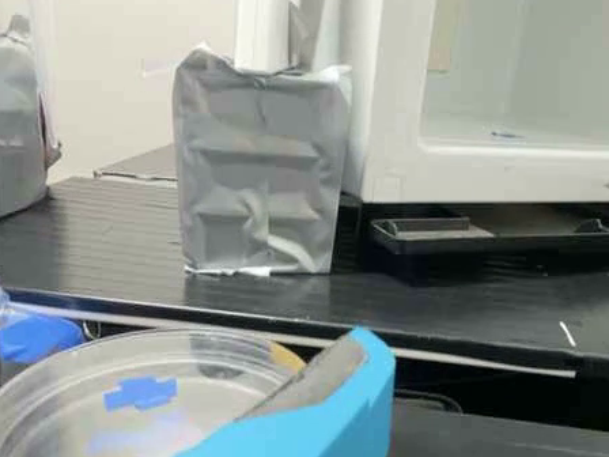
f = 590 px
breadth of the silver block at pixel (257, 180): 0.092 m
